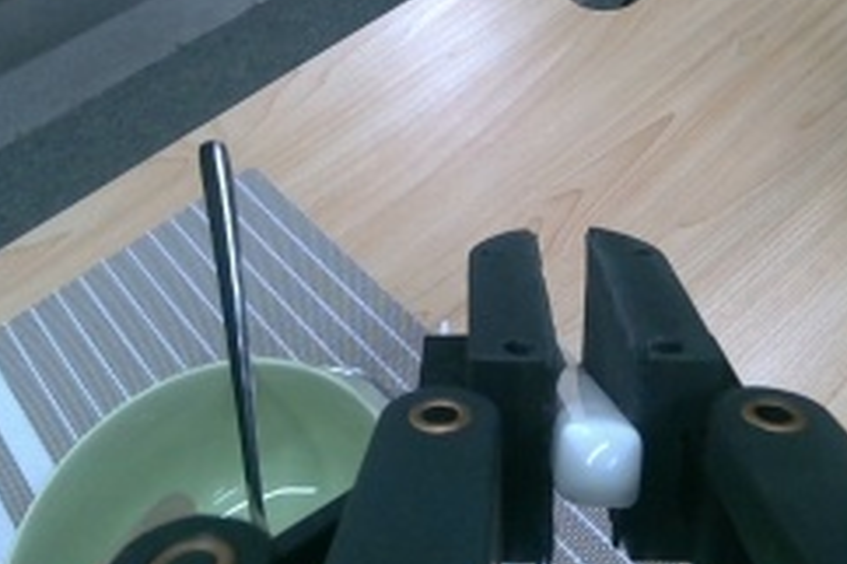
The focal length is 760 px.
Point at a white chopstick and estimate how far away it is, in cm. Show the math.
Pixel: (600, 450)
Opposite edges: (598, 390), (598, 506)
Size in pixels = 506 - 390 = 116 px
True size ≈ 1.3 cm
Distance = focal length × true size / size in pixels = 760 × 1.3 / 116 = 8.5 cm
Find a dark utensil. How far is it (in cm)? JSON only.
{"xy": [232, 313], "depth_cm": 25.1}
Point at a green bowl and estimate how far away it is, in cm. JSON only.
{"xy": [145, 485], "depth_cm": 25.7}
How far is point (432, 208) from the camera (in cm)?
37.8
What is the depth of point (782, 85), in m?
0.408
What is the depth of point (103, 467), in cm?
24.5
